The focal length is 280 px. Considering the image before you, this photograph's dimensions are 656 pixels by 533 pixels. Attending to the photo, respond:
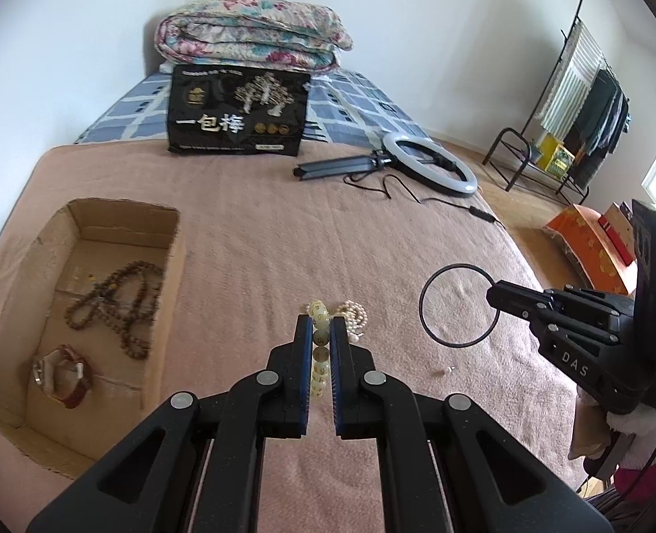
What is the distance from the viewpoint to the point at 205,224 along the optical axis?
315 millimetres

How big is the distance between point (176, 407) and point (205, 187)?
1.180ft

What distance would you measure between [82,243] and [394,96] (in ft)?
5.761

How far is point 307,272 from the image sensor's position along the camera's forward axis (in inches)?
12.29

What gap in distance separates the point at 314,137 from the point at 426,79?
1.382 m

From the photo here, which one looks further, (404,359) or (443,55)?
(443,55)

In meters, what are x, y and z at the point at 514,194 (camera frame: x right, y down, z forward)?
(1.317, -0.489, 1.576)

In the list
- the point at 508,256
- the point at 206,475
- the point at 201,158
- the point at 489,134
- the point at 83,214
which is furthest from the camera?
the point at 489,134

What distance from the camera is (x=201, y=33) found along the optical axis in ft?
2.035

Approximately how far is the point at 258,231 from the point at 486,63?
6.628 ft

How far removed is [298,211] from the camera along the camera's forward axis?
374 mm

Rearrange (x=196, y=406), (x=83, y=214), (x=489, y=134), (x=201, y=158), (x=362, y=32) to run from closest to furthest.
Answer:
(x=196, y=406) → (x=83, y=214) → (x=201, y=158) → (x=362, y=32) → (x=489, y=134)

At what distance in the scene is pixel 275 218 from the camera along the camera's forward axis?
353mm

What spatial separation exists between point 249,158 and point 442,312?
1.237 ft

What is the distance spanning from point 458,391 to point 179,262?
326mm

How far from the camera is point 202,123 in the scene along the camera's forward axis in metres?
0.360

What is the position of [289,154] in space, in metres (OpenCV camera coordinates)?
(-0.066, -0.197, 0.454)

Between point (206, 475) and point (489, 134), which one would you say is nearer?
point (206, 475)

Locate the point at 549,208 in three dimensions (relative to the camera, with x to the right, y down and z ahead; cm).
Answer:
(188.6, -46.0, 173.9)

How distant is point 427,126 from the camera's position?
1.664 meters

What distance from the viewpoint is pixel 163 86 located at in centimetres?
62.6

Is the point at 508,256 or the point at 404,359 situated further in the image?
the point at 508,256

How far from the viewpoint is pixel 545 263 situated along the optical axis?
114.6 cm
